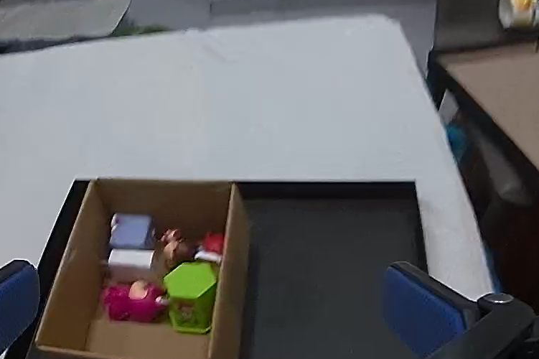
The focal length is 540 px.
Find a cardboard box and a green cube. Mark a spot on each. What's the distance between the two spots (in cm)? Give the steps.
Cardboard box: pixel (214, 208), depth ≈ 54.9 cm
Green cube: pixel (191, 286), depth ≈ 49.5 cm
Gap across the image ≈ 7.2 cm
Depth gap = 54.9 − 49.5 = 5.4 cm
Total distance = √(gap across the image² + depth gap²) = √(7.2² + 5.4²) = 9.0 cm
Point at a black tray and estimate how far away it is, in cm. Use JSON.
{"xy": [319, 344], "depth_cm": 49.4}
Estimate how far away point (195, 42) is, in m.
0.94
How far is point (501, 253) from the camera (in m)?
0.70
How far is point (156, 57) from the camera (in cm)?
92.6
